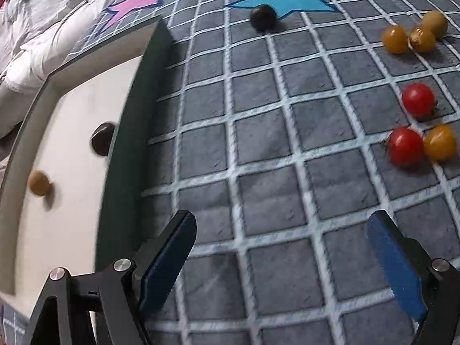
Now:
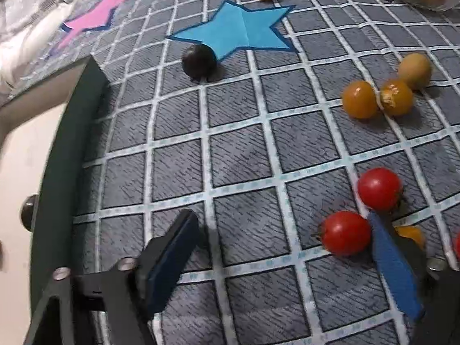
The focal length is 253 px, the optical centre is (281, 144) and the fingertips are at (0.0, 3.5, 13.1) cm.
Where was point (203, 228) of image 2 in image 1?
[283, 126]
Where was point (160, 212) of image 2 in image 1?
[242, 119]
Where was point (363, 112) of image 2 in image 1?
[398, 48]
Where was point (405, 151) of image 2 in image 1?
[433, 76]
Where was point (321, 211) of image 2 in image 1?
[376, 109]
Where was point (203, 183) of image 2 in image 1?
[280, 95]
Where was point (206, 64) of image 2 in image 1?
[270, 19]
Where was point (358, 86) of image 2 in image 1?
[393, 29]
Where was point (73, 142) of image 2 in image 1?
[149, 81]
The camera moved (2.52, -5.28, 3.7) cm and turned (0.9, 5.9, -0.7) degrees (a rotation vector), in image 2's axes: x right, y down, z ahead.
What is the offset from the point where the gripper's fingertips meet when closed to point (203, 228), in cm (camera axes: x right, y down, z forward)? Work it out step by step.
Same point in image 1: (283, 126)
Lens distortion: too large to triangulate
Estimated depth ≈ 12.2 cm
Right of the camera ≈ -4.0 cm
Down from the camera ≈ 4.3 cm
From the fingertips = (right, down, depth) − fingertips = (-4.0, 4.3, 12.2) − (0.0, 3.5, 13.1) = (-4.0, 0.8, -0.9) cm
Would the fingertips close on that exact spot? maybe
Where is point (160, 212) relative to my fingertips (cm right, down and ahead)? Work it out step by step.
Same point in image 1: (242, 119)
Lens distortion: too large to triangulate
Estimated depth ≈ 12.7 cm
Right of the camera ≈ -6.8 cm
Down from the camera ≈ 3.8 cm
From the fingertips = (right, down, depth) − fingertips = (-6.8, 3.8, 12.7) − (0.0, 3.5, 13.1) = (-6.8, 0.3, -0.4) cm
Would the fingertips close on that exact spot? no
